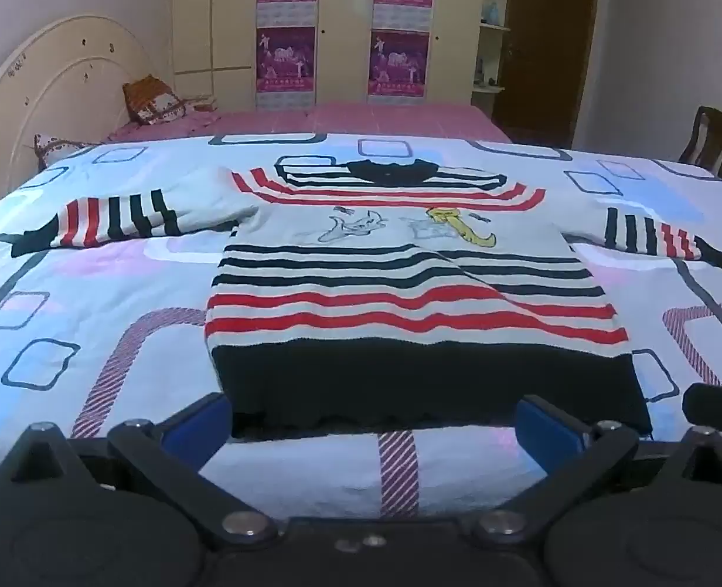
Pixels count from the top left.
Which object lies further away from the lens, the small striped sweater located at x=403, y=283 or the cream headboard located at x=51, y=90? The cream headboard lies farther out.
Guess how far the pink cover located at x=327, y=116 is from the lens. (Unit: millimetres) The pink cover located at x=327, y=116 sits about 2057 mm away.
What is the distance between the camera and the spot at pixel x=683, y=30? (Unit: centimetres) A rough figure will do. The spot at pixel x=683, y=30 sits about 199 cm away.
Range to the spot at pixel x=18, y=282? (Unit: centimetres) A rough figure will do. Roughly 42 cm.
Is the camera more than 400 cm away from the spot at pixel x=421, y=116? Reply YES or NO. NO
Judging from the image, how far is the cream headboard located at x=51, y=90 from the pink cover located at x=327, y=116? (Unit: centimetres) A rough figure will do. Somewhere around 133 cm.
